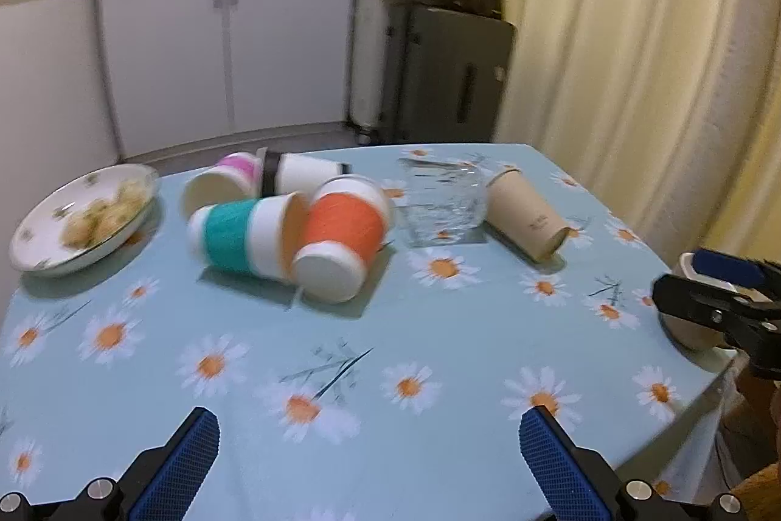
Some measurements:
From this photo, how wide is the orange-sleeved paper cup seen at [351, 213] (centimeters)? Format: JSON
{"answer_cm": 5.9}
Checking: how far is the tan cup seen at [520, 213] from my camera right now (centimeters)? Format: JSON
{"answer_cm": 34.7}
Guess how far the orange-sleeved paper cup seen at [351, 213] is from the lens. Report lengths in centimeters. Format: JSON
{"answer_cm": 29.0}
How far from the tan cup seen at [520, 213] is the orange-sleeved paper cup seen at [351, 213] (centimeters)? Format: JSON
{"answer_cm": 17.5}
